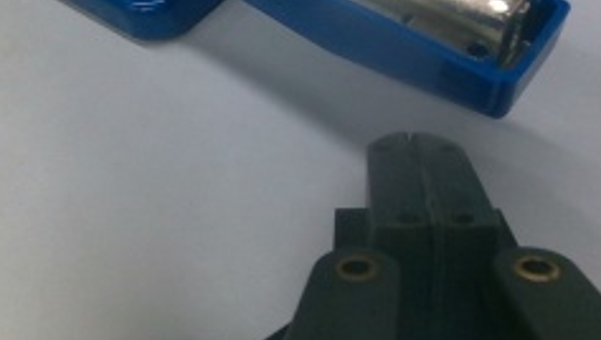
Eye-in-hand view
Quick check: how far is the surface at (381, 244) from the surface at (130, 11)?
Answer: 3.7 inches
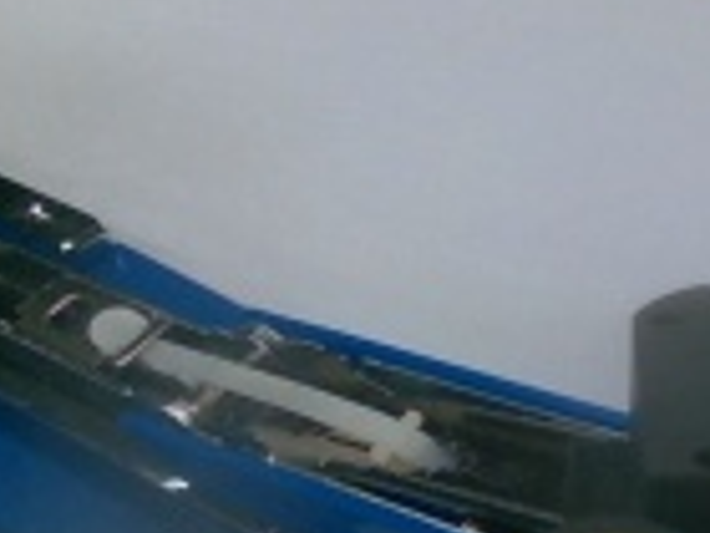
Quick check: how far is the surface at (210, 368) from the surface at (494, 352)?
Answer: 2.3 inches
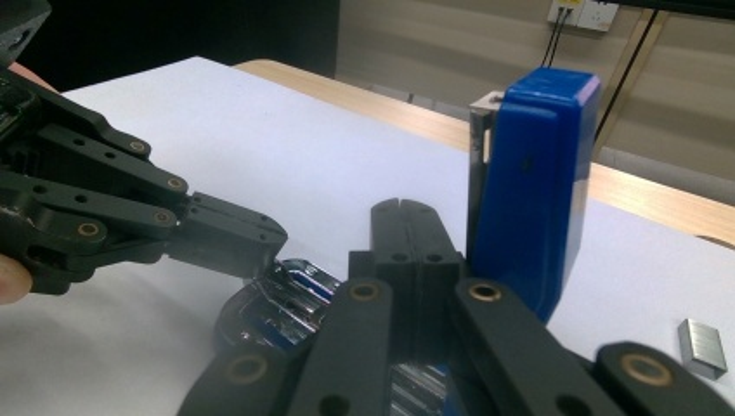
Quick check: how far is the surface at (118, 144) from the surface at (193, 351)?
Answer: 3.6 inches
